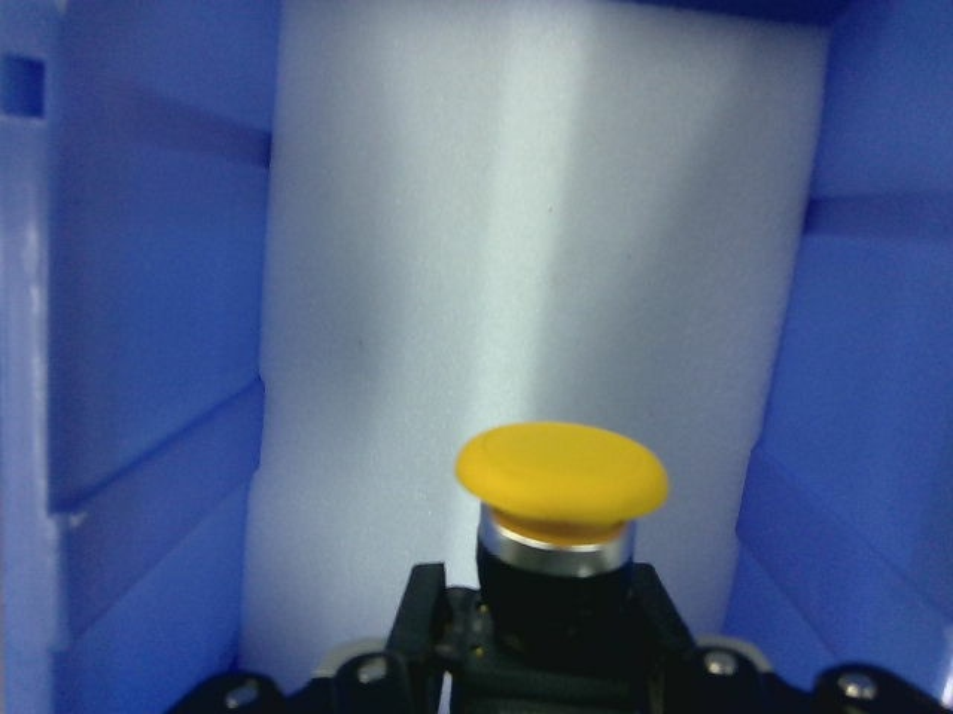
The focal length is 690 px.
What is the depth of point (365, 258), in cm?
23.0
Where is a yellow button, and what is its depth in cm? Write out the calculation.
Location: (541, 472)
Opposite edges: (459, 476), (664, 476)
Apparent size = 664 − 459 = 205 px
Physical size ≈ 4.1 cm
Depth = focal length × physical size ÷ apparent size = 690 × 4.1 ÷ 205 = 13.8 cm
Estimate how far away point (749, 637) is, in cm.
22.7
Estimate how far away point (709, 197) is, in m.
0.223
